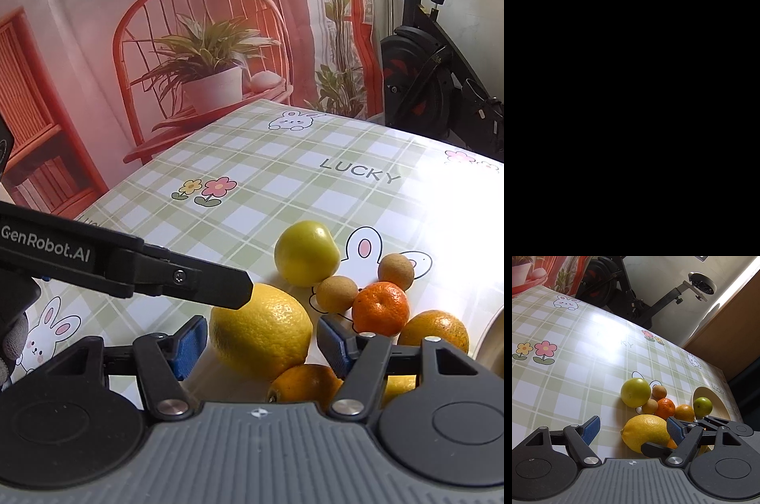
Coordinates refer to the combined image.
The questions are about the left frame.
| the yellow-green round fruit @ <307, 253> aperture needed (millimeters) | 45 |
| the yellow-green round fruit @ <307, 253> observed depth (millimeters) | 198 |
| the mandarin @ <380, 308> → the yellow-green round fruit @ <307, 253> length (millimeters) | 61 |
